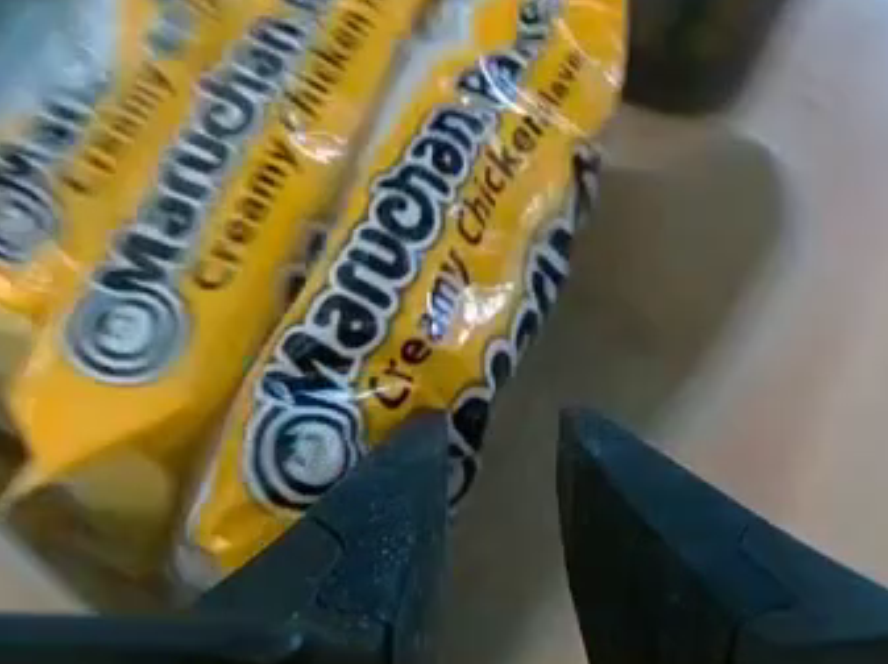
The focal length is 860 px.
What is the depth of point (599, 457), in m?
0.089
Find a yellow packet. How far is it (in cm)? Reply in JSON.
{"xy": [151, 338], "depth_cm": 11.9}
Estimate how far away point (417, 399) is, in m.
0.115
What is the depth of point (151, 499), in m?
0.124
